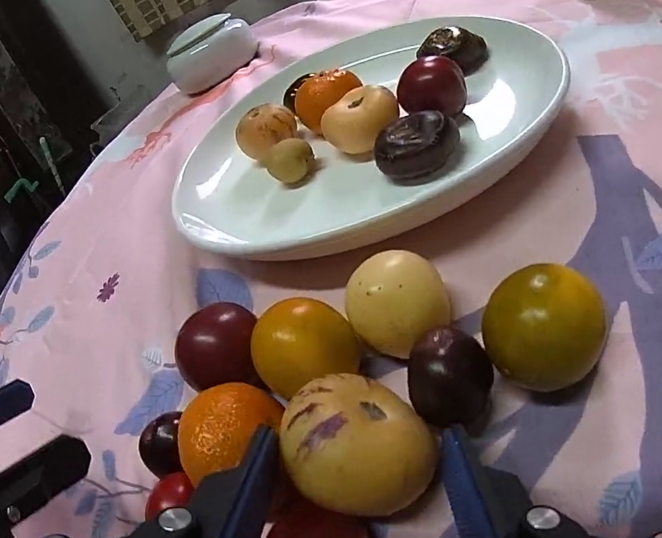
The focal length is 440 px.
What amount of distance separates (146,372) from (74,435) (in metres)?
0.067

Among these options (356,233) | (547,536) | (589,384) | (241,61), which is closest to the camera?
(547,536)

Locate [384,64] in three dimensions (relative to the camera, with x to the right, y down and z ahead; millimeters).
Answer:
(40, -164, 320)

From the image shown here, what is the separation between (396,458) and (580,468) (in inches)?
2.26

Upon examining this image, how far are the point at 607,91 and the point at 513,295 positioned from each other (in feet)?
0.608

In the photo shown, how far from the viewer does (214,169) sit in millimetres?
305

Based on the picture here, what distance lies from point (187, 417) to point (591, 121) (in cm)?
23.7

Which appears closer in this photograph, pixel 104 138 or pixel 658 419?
pixel 658 419

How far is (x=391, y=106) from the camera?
231 mm

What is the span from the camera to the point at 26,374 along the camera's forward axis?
292 millimetres

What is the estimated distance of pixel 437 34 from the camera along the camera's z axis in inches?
10.71

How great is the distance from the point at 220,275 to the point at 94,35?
5.412 ft

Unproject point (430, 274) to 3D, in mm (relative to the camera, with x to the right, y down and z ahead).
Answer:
(34, 2, 147)

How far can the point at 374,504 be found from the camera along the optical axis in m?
0.099

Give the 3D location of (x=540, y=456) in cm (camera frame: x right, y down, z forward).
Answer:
(6.2, 5.5, 11.0)

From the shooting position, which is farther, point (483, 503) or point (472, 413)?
point (472, 413)

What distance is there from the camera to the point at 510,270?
16.2 cm

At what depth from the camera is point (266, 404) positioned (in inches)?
5.30

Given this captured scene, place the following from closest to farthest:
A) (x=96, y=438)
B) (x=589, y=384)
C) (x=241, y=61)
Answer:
(x=589, y=384) < (x=96, y=438) < (x=241, y=61)

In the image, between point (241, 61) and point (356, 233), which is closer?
point (356, 233)

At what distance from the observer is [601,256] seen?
5.72 inches

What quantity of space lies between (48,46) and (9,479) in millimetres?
1804

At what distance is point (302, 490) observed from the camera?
0.341 ft
